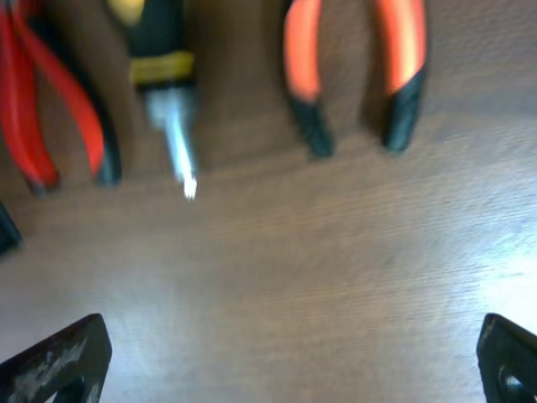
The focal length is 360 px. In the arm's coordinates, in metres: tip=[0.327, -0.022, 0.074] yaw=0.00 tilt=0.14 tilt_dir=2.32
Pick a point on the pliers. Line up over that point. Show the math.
Pliers: at (408, 20)
Where the gripper would land: (315, 218)
Offset right in the image ~ 0.032 m
Offset up in the image ~ 0.083 m
Image right, in the arm's axes = (cos(yaw), sin(yaw)) = (cos(0.00), sin(0.00)) = (1.000, 0.000)
Image up, in the arm's axes = (-sin(yaw), cos(yaw)) = (0.000, 1.000)
Move = offset right * image right + offset up * image up = 0.032 * (1.000, 0.000) + 0.083 * (0.000, 1.000) = (0.032, 0.083) m
Goal = tip + move = (0.327, -0.022) + (0.032, 0.083) = (0.359, 0.061) m
Distance to move = sqrt(0.032**2 + 0.083**2) = 0.089 m
Lined up already (within 0.02 m)? 0.089 >= 0.02, so no
